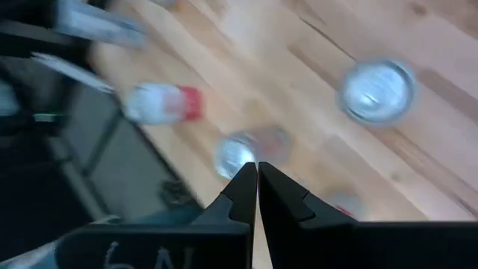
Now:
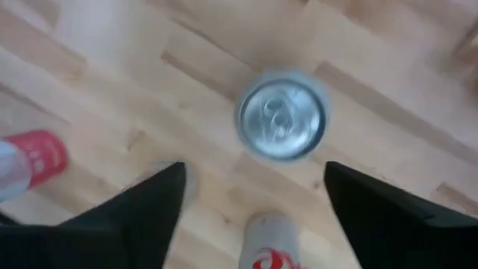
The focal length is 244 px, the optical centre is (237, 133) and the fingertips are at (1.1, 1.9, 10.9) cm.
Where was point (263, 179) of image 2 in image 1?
[346, 160]
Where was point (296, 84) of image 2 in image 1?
[396, 67]
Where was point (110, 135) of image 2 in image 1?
[233, 99]
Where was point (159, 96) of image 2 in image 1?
[277, 76]
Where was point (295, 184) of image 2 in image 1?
[376, 172]
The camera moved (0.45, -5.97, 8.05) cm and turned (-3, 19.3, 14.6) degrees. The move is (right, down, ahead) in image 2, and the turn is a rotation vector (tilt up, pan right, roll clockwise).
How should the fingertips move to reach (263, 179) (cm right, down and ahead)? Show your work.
Same point in image 1: (346, 160)
Lens distortion: small
Corrected for the turn = (346, 160) rotated by (3, -19.3, -14.6) degrees = (259, 129)
Disparity in y = 129 - 179 = -50 px
Pixels from centre = 129 - 133 = -4 px
Depth = (focal length * move down - pixels from centre * move ahead) / disparity = (244 * (-5.97) - (-4) * 8.05) / (-50) = (-1456.68 - (-32.2)) / (-50) = -1424.48 / (-50) = 28.5 cm
Right of the camera = (x - centre x) * depth / focal length = (263 - 237) * 28.5 / 244 = 3.0 cm
Down from the camera = (y - centre y) * depth / focal length = (179 - 133) * 28.5 / 244 = 5.4 cm
Offset = (right, down, depth) - fingertips = (3.0, 5.4, 28.5) - (1.1, 1.9, 10.9) = (1.9, 3.5, 17.6) cm
Would the fingertips close on that exact spot? no
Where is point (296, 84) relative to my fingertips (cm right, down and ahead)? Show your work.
Same point in image 1: (396, 67)
Lens distortion: small
Corrected for the turn = (396, 67) rotated by (3, -19.3, -14.6) degrees = (280, 38)
Disparity in y = 38 - 84 = -46 px
Pixels from centre = 38 - 133 = -95 px
Depth = (focal length * move down - pixels from centre * move ahead) / disparity = (244 * (-5.97) - (-95) * 8.05) / (-46) = (-1456.68 - (-764.75)) / (-46) = -691.93 / (-46) = 15.0 cm
Right of the camera = (x - centre x) * depth / focal length = (296 - 237) * 15.0 / 244 = 3.6 cm
Down from the camera = (y - centre y) * depth / focal length = (84 - 133) * 15.0 / 244 = -3.0 cm
Offset = (right, down, depth) - fingertips = (3.6, -3.0, 15.0) - (1.1, 1.9, 10.9) = (2.5, -4.9, 4.1) cm
Would the fingertips close on that exact spot? no
